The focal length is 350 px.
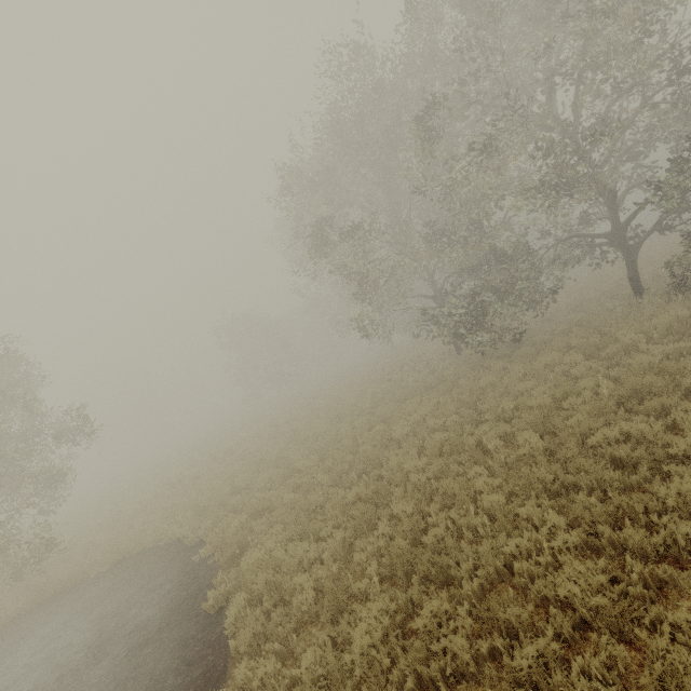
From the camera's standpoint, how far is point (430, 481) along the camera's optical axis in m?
8.66

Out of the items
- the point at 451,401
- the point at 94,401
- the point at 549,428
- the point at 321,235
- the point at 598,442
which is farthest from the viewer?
the point at 94,401

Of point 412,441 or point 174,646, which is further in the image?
point 412,441

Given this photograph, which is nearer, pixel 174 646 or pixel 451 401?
pixel 174 646

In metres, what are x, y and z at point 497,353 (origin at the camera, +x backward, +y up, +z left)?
(-16.52, -0.39, -7.25)

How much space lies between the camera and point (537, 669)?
3676mm

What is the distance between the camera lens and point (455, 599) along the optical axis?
491 cm

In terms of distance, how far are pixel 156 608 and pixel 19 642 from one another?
5946mm

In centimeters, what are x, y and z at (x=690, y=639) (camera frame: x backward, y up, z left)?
(-350, -298, -350)

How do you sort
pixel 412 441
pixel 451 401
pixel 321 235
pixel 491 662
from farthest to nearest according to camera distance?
pixel 321 235 > pixel 451 401 > pixel 412 441 > pixel 491 662

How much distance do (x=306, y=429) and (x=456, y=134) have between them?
56.6ft

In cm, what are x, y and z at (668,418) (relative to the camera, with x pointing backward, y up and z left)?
(-674, -142, -631)

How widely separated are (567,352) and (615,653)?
11.8m

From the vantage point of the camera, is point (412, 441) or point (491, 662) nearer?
point (491, 662)

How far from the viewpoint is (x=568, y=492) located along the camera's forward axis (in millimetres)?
6492

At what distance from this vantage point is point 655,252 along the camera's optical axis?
23641 millimetres

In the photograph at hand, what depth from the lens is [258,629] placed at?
5867mm

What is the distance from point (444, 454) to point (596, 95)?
14273 mm

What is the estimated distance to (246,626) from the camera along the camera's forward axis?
6.45 metres
